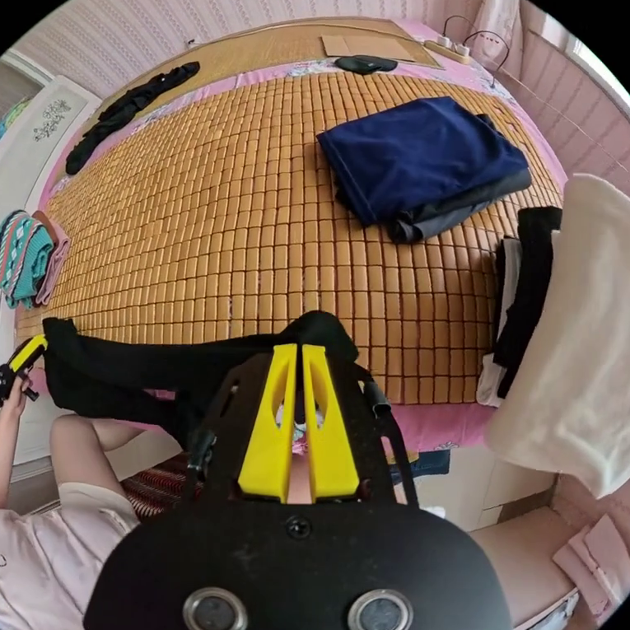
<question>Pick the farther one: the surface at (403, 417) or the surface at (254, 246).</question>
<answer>surface at (254, 246)</answer>
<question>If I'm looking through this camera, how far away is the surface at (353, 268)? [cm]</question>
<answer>35.6</answer>
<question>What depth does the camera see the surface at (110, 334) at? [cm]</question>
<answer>40.3</answer>
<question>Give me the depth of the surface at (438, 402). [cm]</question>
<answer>30.7</answer>
